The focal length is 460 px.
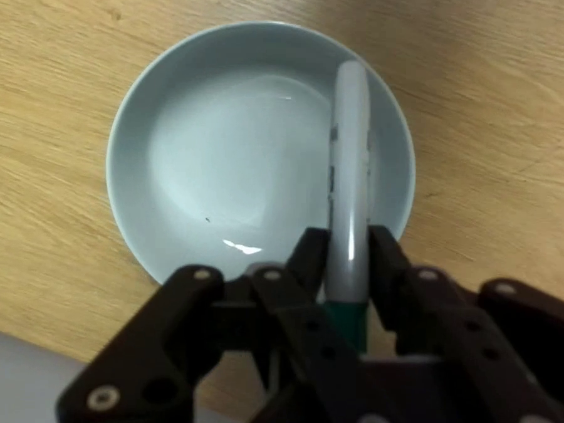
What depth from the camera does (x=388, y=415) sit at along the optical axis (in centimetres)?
7.3

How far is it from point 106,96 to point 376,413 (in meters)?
0.31

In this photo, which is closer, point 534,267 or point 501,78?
point 501,78

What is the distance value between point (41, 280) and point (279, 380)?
0.33 meters

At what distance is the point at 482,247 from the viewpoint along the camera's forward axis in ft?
1.13

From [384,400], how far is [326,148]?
0.26m

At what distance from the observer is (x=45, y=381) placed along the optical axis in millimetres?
369

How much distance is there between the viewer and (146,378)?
0.09 m

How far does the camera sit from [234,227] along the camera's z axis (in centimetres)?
34.1

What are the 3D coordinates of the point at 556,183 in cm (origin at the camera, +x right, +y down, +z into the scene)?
(18.8, -1.9, 33.2)

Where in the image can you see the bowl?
[232, 156]

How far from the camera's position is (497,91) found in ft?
1.04

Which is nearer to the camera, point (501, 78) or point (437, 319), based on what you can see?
point (437, 319)

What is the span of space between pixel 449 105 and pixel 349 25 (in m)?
0.09

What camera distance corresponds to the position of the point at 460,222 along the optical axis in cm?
34.1

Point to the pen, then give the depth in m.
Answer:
(351, 156), 0.167 m

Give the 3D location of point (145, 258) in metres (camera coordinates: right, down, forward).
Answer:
(-0.088, 0.030, 0.291)

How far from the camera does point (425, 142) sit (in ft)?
1.07

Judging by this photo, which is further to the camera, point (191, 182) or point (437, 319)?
point (191, 182)
